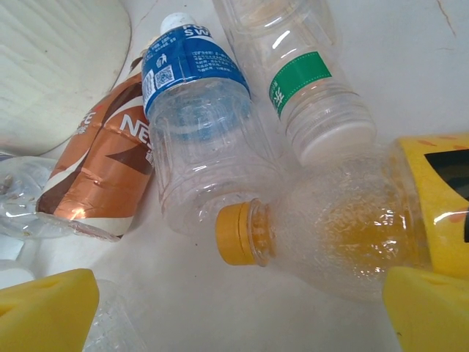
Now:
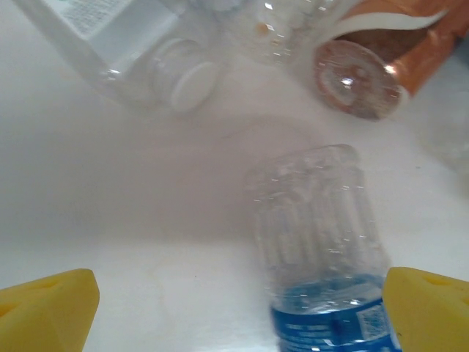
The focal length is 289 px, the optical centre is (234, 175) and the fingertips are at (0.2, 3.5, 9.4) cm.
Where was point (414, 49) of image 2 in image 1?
[69, 191]
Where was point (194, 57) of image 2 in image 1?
out of view
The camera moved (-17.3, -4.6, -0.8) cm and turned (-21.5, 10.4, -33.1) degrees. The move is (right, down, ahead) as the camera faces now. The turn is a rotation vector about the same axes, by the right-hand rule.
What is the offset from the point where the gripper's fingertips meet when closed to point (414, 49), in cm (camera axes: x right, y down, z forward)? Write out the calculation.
Same point in image 1: (69, 191)
Lens distortion: small
With the camera's turn undone = (69, 191) rotated by (21.5, -10.4, 33.1) degrees = (25, -61)
Shift in x = 25 − 414 = -389 px
Pixels from centre = 25 − 234 = -209 px
Depth = (focal length × move right − pixels from centre × move ahead) / shift = (289 × (-17.3) − (-209) × (-0.8)) / (-389) = (-4999.7 − 167.2) / (-389) = -5166.9 / (-389) = 13.3 cm
Right of the camera ≈ 8.4 cm
Down from the camera ≈ -5.9 cm
Offset = (right, down, depth) − fingertips = (8.4, -5.9, 13.3) − (0.2, 3.5, 9.4) = (8.2, -9.4, 3.9) cm
Between the fingers? no
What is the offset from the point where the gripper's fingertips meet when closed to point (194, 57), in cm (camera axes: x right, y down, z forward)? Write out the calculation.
Same point in image 1: out of view, so can't triangulate
Depth ≈ 17.0 cm
Right of the camera = (x − centre x) × depth / focal length = (194 − 234) × 17.0 / 289 = -2.4 cm
Down from the camera = (y − centre y) × depth / focal length = (57 − 175) × 17.0 / 289 = -6.9 cm
Offset = (right, down, depth) − fingertips = (-2.4, -6.9, 17.0) − (0.2, 3.5, 9.4) = (-2.6, -10.4, 7.6) cm
Between the fingers? no
